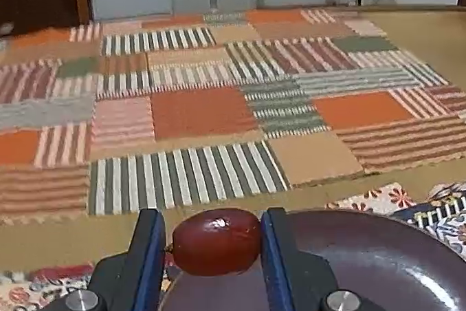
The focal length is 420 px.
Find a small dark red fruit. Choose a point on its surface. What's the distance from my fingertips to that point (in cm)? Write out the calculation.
Where the fingertips would meet: at (214, 224), depth ≈ 13.1 cm
Small dark red fruit: at (220, 240), depth ≈ 11.0 cm
Ahead = object depth - fingertip depth = 11.0 - 13.1 = -2.1 cm
Right of the fingertips ≈ 0.1 cm
Down from the fingertips ≈ -0.1 cm
Total distance = √(ahead² + right² + down²) = √((-2.1)² + 0.1² + (-0.1)²) = 2.1 cm
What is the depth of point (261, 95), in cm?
83.8
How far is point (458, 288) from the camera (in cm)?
20.7
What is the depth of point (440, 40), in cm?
112.4
